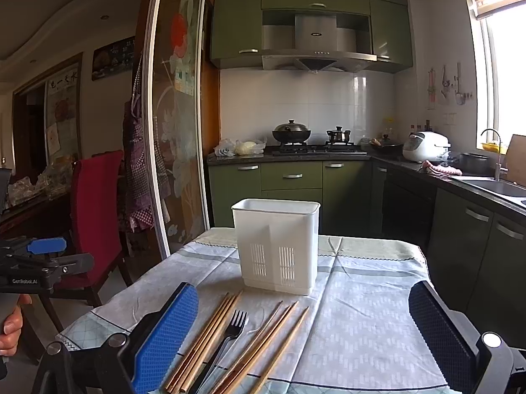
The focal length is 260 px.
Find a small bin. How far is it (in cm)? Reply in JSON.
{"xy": [277, 232], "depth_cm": 41.3}
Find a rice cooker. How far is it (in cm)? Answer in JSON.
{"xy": [424, 145], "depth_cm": 150.3}
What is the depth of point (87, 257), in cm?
18.7
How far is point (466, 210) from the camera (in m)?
0.903
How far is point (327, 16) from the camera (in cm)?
173.3
